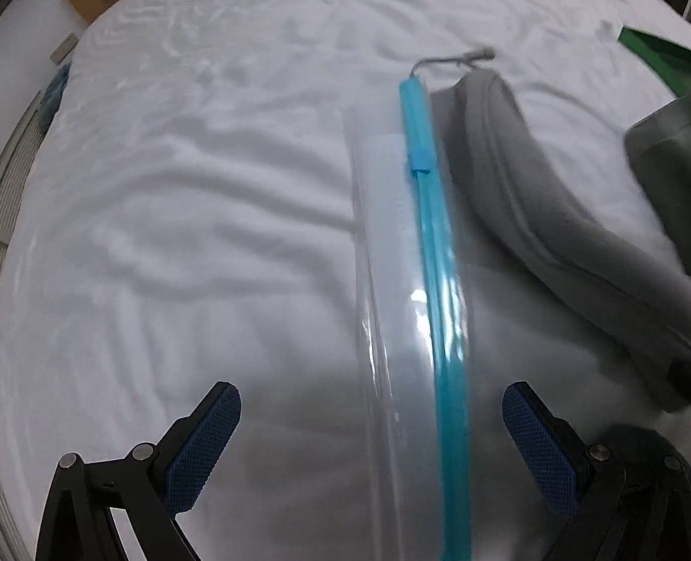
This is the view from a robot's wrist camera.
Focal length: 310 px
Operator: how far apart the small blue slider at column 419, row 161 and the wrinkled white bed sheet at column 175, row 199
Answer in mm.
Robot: Approximately 156 millimetres.
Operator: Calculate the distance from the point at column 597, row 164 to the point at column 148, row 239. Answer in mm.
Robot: Approximately 294 millimetres.
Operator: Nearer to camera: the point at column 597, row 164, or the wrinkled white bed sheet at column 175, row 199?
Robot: The point at column 597, row 164.
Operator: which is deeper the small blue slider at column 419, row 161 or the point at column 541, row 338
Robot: The small blue slider at column 419, row 161.
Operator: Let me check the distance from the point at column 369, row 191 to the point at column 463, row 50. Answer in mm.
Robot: Approximately 152 millimetres.
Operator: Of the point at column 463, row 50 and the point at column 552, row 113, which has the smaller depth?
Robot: The point at column 552, row 113.
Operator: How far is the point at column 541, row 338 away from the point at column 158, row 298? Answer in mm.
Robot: Approximately 208 millimetres.
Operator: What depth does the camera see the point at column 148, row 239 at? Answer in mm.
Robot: Approximately 177 millimetres.
